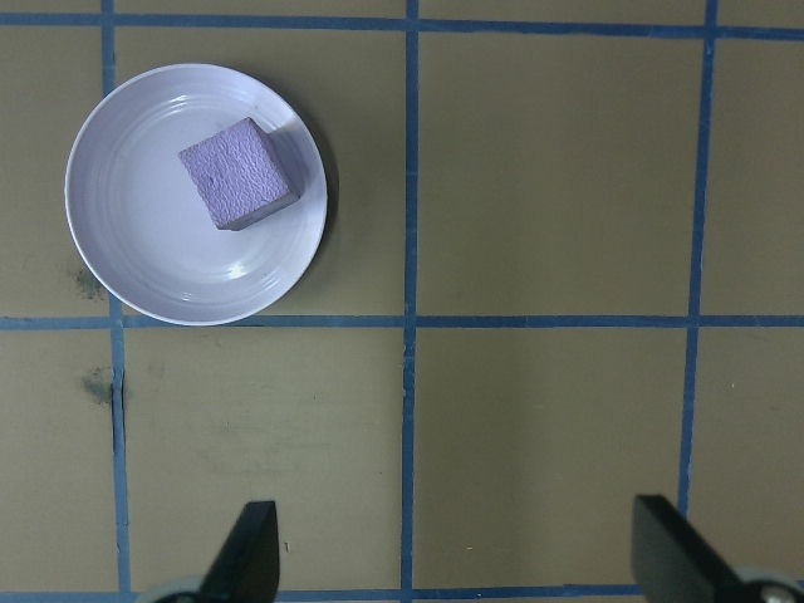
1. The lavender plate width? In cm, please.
19.8 centimeters
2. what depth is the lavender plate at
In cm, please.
46.7 centimeters
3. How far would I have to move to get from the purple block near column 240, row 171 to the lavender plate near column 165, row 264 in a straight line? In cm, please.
11.7 centimeters
